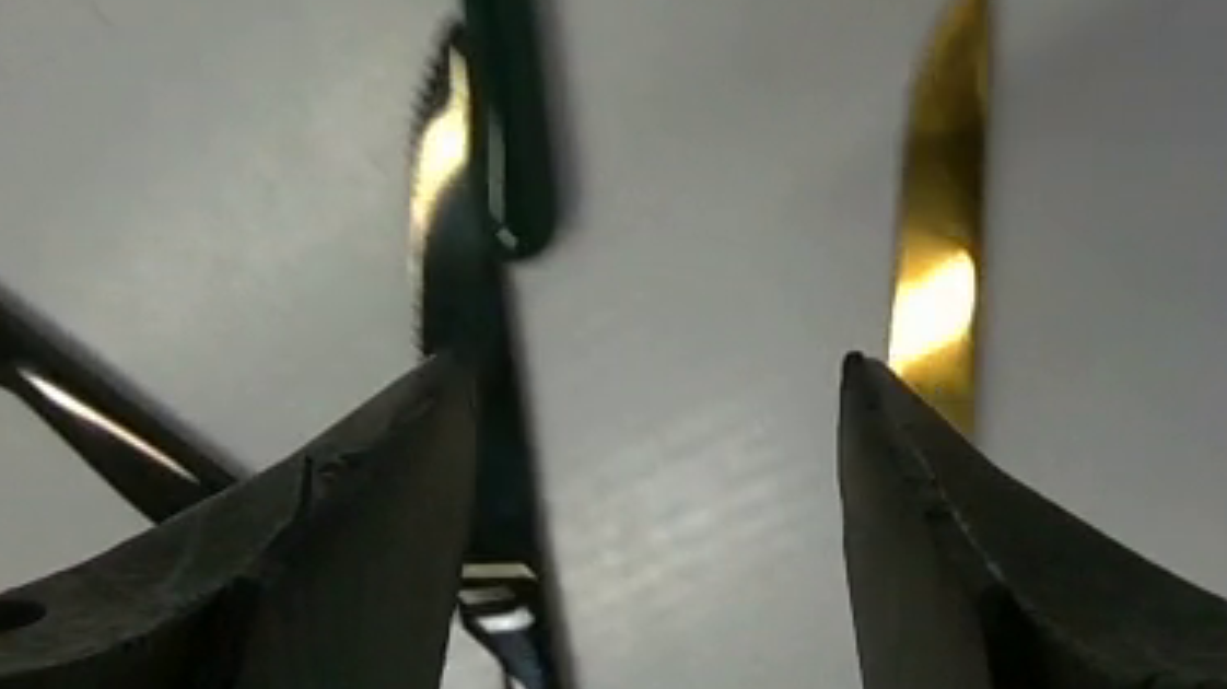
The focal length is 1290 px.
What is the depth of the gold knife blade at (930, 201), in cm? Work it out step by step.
True span ≈ 1.4 cm
Endpoints: (901, 200), (983, 205)
Span in the image = √((983 − 901)² + (205 − 200)²) = 82 px
Distance from the camera = focal length × true span / span in the image = 1290 × 1.4 / 82 = 22.0 cm
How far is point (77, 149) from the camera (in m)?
0.252
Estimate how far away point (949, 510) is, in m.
0.096
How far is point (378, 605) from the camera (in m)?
0.107
